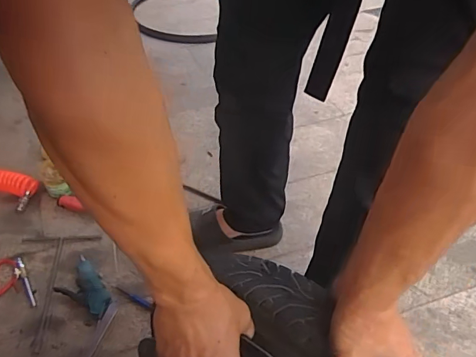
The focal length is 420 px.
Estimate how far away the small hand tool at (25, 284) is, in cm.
87.4
